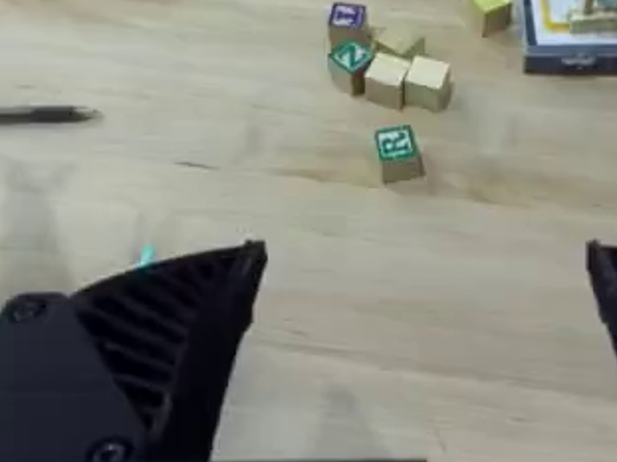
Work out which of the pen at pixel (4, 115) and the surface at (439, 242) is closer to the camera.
The surface at (439, 242) is closer.
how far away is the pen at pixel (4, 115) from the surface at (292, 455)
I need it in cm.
About 37.0 centimetres, straight-line.
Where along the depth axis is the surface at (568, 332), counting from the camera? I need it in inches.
It's roughly 18.8 inches from the lens.
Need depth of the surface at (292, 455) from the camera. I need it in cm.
The camera is 46.8 centimetres from the surface at (292, 455).
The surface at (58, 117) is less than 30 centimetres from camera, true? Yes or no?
no
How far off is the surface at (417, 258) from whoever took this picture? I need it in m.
Maybe 0.521 metres.
